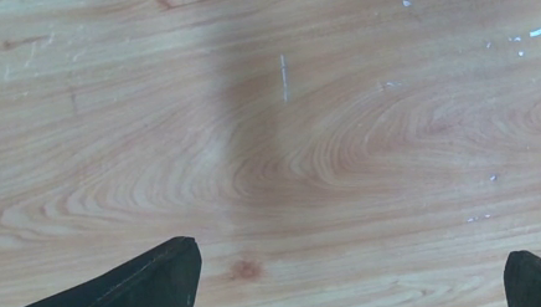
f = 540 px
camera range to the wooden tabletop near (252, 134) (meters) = 0.279
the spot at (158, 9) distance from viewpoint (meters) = 0.270
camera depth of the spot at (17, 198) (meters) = 0.290
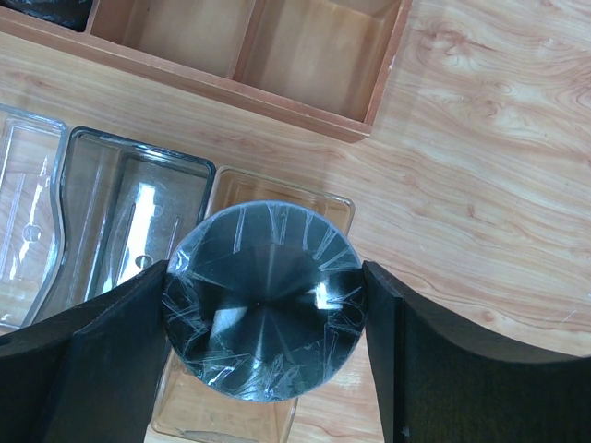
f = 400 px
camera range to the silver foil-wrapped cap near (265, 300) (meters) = 0.131
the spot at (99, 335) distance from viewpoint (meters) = 0.085
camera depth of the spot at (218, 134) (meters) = 0.278
